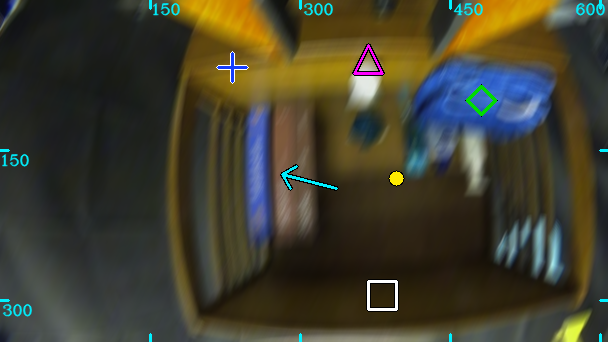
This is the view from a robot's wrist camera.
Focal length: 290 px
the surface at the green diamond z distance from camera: 0.319 m
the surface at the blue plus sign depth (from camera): 0.344 m
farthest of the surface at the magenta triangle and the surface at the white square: the surface at the white square
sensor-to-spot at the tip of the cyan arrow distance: 0.506 m
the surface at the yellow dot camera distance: 0.631 m
